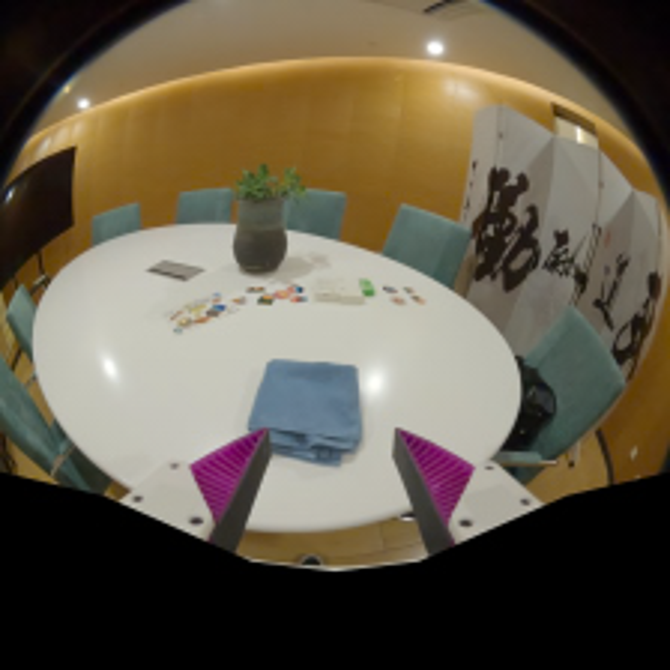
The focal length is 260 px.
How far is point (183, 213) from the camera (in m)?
1.664
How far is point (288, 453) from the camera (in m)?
0.387
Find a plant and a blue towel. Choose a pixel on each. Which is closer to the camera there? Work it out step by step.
Plant: pixel (255, 186), depth ≈ 70.5 cm
Blue towel: pixel (309, 411), depth ≈ 43.1 cm
Comparison: 43.1 < 70.5
Answer: blue towel
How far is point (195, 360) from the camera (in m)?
0.535
